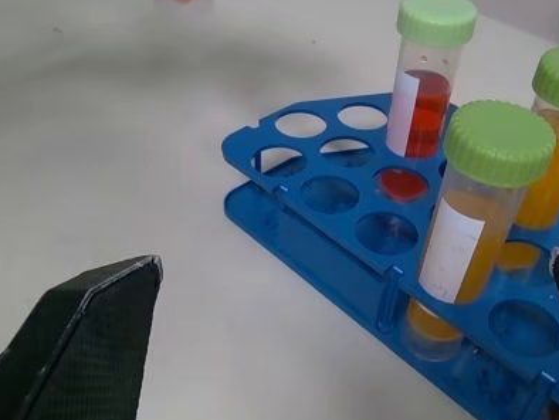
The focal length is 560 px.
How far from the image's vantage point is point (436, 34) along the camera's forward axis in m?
0.242

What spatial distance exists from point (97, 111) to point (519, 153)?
0.993 ft

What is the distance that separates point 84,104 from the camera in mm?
397

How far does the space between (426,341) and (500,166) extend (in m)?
0.100

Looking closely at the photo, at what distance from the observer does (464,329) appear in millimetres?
210

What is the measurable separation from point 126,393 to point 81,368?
1.6cm

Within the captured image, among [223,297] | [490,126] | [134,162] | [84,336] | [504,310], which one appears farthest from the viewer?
[134,162]

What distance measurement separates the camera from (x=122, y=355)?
0.081 meters

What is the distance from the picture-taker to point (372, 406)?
236 mm

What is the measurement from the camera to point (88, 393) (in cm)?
7.0

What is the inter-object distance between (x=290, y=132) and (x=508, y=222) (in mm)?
210

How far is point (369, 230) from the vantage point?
10.12 inches

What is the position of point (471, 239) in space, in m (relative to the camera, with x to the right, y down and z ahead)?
(0.068, 0.010, 0.195)

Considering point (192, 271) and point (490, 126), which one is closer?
point (490, 126)

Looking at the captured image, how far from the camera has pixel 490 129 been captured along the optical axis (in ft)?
0.575

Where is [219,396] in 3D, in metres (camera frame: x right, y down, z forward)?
(-0.026, 0.080, 0.238)

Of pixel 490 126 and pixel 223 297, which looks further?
pixel 223 297

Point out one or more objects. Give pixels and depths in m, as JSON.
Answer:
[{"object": "rack", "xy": [344, 229], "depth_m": 0.248}]
